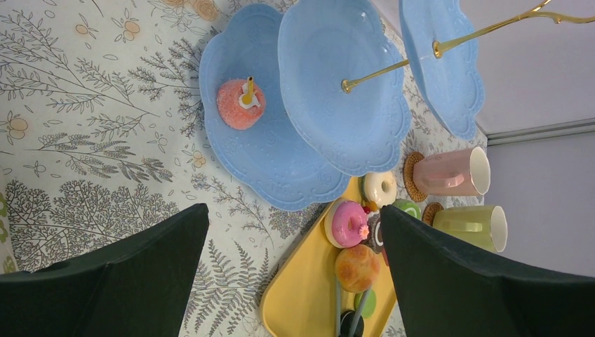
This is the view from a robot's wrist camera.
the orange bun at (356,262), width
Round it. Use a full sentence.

The orange bun at (356,262) measures 6 centimetres across.

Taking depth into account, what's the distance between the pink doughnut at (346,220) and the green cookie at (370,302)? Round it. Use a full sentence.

Taking depth into account, the pink doughnut at (346,220) and the green cookie at (370,302) are 16 centimetres apart.

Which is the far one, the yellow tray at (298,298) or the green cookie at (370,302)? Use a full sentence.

Depth comparison of the yellow tray at (298,298) and the green cookie at (370,302): the farther is the green cookie.

